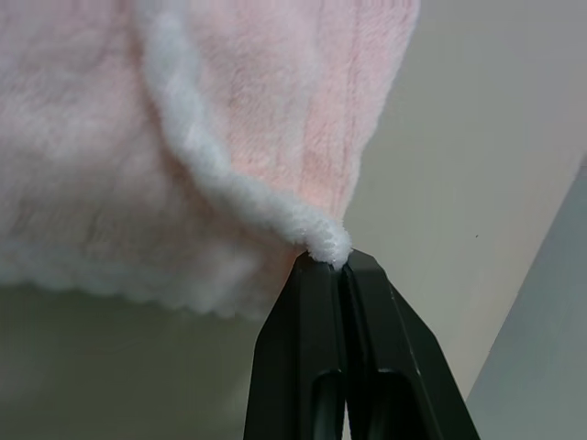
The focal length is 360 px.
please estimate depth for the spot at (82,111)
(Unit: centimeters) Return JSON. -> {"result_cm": 6.5}
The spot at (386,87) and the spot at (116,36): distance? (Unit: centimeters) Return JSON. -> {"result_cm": 7.7}
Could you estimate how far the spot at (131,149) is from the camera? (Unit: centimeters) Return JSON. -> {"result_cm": 7.0}
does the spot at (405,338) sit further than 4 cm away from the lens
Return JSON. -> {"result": true}
